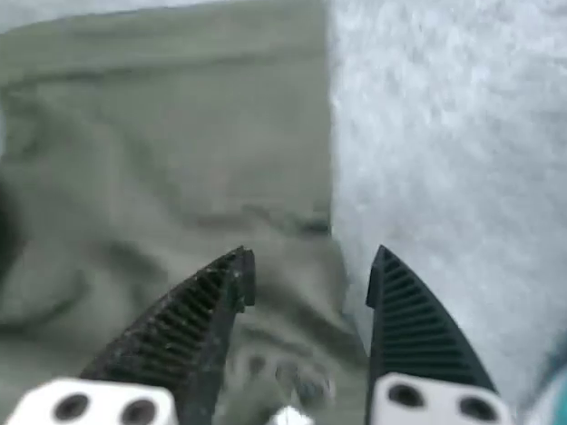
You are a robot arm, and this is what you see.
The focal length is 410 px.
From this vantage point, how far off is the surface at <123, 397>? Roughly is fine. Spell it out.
seven centimetres

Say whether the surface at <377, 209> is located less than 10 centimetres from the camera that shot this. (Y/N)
N

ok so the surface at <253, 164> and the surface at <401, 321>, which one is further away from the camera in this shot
the surface at <253, 164>

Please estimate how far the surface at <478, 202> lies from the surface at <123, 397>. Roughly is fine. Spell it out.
fourteen centimetres

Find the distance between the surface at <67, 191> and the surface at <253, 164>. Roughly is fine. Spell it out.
seven centimetres

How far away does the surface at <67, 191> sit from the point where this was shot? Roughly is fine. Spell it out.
fifteen centimetres

